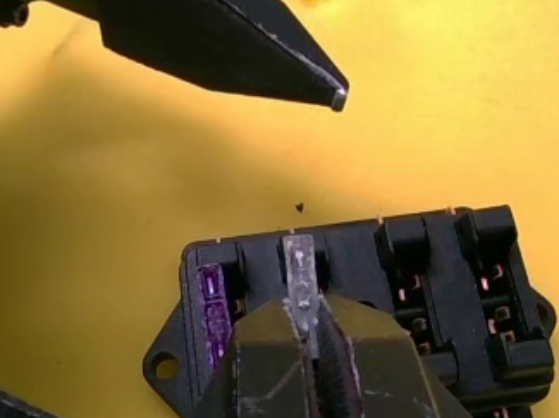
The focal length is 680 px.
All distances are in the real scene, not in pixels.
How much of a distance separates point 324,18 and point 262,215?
5.7 cm

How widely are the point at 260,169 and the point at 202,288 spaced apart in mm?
42

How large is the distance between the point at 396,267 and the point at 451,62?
65 mm

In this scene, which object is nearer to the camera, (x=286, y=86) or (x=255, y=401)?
(x=255, y=401)

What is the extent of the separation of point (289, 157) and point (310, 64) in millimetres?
36

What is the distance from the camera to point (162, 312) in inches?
5.49

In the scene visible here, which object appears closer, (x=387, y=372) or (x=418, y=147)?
(x=387, y=372)

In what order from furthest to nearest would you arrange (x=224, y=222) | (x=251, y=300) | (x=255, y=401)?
(x=224, y=222)
(x=251, y=300)
(x=255, y=401)

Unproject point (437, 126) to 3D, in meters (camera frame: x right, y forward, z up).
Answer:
(0.037, 0.161, 0.019)

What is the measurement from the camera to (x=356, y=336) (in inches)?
3.19

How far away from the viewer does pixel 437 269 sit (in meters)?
0.127

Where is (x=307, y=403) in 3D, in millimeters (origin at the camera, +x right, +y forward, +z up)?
(3, 69, -20)

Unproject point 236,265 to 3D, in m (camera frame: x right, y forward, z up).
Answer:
(-0.008, 0.125, -0.010)

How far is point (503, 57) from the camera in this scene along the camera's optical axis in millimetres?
169

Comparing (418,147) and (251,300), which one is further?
(418,147)

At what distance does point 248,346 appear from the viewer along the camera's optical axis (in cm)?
7.9

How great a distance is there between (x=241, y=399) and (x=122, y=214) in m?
0.088

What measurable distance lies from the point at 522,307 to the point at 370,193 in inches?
1.70

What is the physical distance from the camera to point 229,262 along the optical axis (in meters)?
0.124

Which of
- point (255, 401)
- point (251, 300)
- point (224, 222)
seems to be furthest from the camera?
point (224, 222)

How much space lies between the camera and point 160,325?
13.8 cm

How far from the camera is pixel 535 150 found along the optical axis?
15.8 cm

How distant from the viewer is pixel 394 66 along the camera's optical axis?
0.168m
